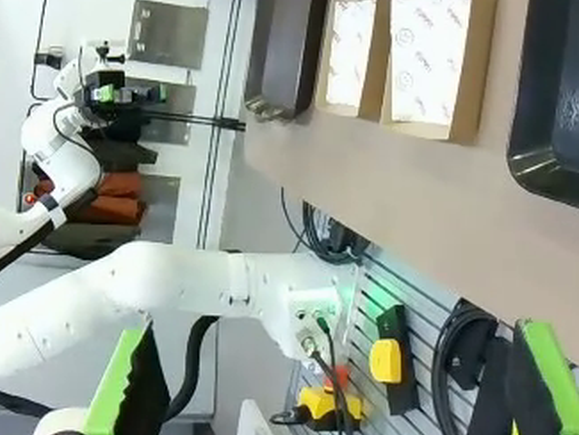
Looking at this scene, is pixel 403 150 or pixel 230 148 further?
pixel 230 148

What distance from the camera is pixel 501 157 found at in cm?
50.1

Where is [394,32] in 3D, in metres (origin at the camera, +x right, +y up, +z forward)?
(0.104, 0.182, 0.617)

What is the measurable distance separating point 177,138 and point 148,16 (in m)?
0.825

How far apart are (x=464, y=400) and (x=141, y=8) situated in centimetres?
374.7

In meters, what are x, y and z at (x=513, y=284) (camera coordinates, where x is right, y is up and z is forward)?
(0.172, -0.054, 0.477)

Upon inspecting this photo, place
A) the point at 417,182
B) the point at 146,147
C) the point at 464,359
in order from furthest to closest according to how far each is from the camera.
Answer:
the point at 146,147, the point at 464,359, the point at 417,182

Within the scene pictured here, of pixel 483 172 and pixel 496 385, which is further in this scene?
pixel 496 385

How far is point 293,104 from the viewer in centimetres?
96.4

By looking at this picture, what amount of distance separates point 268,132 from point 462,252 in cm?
59.7

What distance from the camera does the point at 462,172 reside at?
55.2 cm

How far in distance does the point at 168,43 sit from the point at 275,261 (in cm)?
329.1

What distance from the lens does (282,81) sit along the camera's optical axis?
1018 mm

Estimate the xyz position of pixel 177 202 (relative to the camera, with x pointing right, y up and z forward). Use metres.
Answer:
(-0.759, 0.096, 4.332)

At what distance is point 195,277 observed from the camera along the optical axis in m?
1.020

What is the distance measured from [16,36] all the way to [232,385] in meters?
2.598

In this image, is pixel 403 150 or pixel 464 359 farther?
pixel 464 359

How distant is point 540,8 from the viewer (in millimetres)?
425

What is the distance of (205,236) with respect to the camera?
4.434 meters

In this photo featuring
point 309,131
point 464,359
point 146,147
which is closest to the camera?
point 464,359

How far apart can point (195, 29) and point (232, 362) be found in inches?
85.62

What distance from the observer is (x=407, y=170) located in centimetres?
64.4

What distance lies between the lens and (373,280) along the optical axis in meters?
0.986
